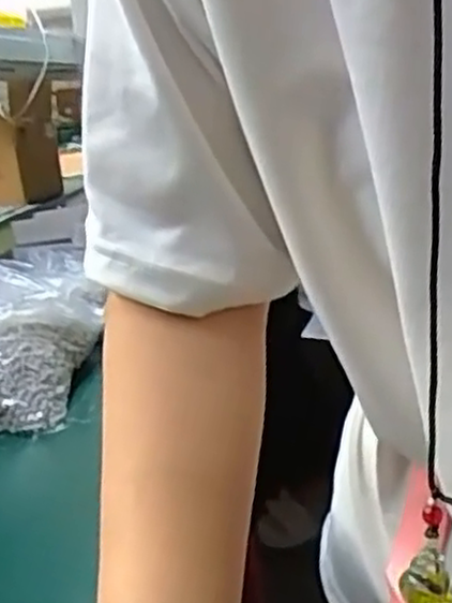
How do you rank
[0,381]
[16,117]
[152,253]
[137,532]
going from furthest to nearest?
[16,117] > [0,381] > [152,253] > [137,532]

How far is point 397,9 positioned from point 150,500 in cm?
19.4

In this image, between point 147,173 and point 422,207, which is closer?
point 422,207

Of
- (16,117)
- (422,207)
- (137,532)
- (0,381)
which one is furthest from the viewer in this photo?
(16,117)

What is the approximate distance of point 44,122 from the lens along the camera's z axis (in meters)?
2.656

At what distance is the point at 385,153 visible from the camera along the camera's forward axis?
0.732ft

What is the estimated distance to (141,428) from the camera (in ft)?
1.042

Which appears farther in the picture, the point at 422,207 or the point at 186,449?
the point at 186,449

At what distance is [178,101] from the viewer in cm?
30.1

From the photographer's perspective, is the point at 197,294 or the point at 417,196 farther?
the point at 197,294

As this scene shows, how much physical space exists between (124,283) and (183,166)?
0.055m

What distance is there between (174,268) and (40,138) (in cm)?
239.6

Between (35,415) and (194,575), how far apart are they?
1.753ft

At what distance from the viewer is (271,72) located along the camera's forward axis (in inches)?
9.87

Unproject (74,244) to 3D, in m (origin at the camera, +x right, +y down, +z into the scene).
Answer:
(-0.245, -0.092, 1.282)

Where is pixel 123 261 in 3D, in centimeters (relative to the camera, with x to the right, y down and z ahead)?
(-4.3, -1.7, 33.0)

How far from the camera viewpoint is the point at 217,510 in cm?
31.2

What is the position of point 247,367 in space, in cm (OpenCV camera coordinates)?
(1.0, 2.9, 34.8)

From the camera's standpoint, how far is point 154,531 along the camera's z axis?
29.9 cm

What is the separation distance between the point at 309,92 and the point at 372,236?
51mm

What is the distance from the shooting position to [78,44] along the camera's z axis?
1706 millimetres

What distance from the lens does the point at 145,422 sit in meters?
0.319
